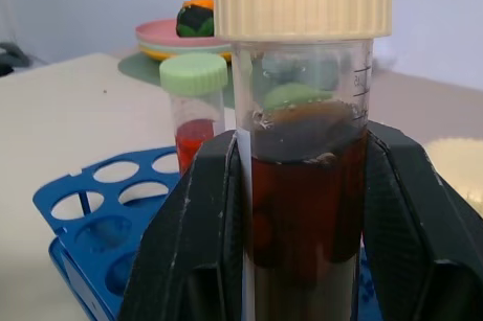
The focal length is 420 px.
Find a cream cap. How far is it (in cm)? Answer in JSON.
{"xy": [293, 2], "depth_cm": 6.9}
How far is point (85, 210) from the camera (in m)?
0.236
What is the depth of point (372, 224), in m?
0.079
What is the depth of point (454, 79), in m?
0.490
